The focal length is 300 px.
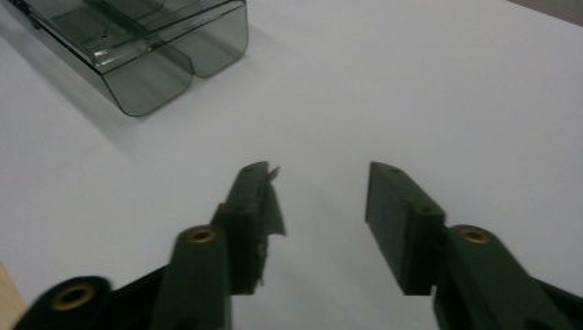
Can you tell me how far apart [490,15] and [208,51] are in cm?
30.5

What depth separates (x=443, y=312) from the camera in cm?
6.7

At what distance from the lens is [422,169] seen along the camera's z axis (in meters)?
0.203

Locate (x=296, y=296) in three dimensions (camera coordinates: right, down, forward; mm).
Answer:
(3, 68, 154)

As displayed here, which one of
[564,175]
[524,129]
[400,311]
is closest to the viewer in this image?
[400,311]

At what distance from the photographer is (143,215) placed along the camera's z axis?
0.577ft

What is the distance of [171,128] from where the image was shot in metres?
0.216

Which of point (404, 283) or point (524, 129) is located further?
point (524, 129)

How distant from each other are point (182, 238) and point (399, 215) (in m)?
0.055

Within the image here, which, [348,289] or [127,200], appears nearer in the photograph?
[348,289]

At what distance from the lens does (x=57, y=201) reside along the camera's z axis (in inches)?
7.02

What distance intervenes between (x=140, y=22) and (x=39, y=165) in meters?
0.117

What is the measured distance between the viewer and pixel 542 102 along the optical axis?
246 millimetres

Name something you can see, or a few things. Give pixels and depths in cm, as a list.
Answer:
- box [147, 52]: 19.9 cm

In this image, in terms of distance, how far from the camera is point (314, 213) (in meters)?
0.182

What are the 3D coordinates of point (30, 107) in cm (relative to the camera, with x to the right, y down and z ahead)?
(-19.6, -4.3, 22.4)

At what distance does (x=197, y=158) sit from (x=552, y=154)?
0.824 ft

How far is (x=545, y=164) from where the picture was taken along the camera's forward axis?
0.208 metres
